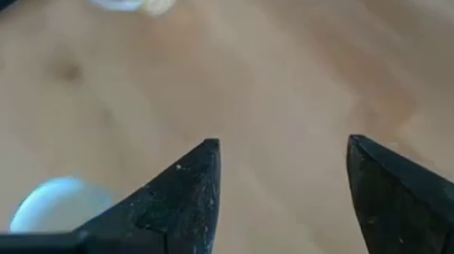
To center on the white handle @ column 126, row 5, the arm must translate left.
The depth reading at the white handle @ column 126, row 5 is 49 centimetres.
